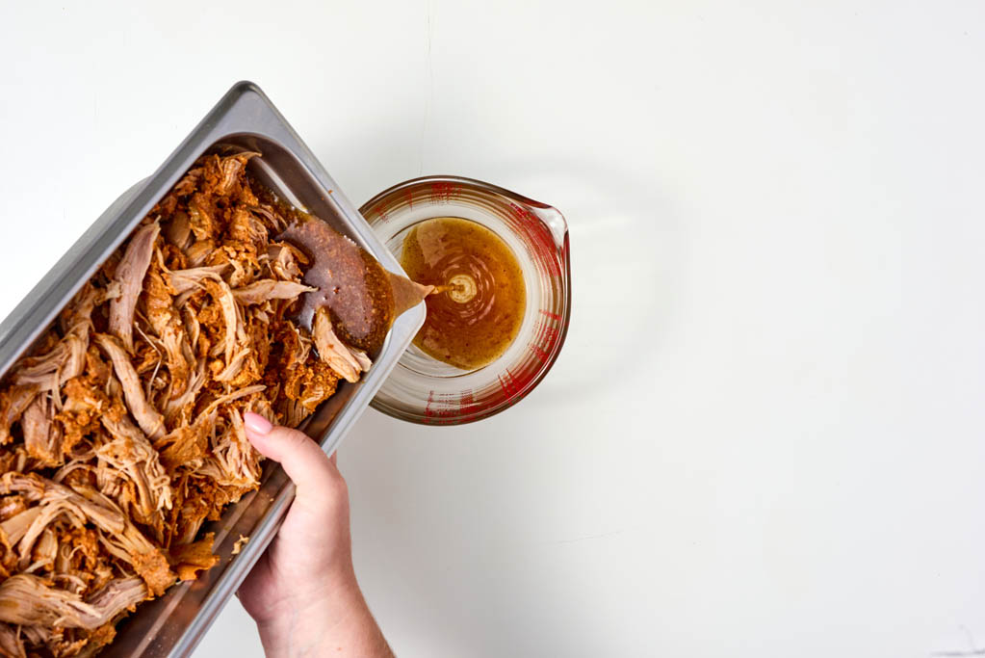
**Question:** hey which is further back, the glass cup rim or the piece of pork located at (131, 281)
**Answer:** Of the glass cup rim and the piece of pork located at (131, 281), the more distant from the viewpoint is the glass cup rim.

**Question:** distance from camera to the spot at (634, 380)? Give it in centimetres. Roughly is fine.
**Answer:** From the look of it, the spot at (634, 380) is 59 centimeters from the camera.

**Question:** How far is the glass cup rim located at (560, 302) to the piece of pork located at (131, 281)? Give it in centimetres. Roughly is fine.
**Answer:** The straight-line distance between the glass cup rim located at (560, 302) and the piece of pork located at (131, 281) is 24 centimeters.

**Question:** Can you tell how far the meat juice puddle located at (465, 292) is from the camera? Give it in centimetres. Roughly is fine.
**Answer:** Relative to the camera, the meat juice puddle located at (465, 292) sits at a depth of 55 centimeters.

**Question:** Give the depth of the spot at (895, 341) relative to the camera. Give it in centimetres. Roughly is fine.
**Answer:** The camera is separated from the spot at (895, 341) by 62 centimeters.

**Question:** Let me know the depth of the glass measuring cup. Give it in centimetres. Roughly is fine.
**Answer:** From where the picture was taken, the glass measuring cup is about 55 centimeters away.

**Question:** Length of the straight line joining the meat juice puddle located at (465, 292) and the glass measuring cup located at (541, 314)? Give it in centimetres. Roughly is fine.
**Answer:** distance from the meat juice puddle located at (465, 292) to the glass measuring cup located at (541, 314) is roughly 5 centimeters

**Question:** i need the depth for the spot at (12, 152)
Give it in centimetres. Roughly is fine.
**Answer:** Along the camera's viewing axis, the spot at (12, 152) is 55 centimeters out.

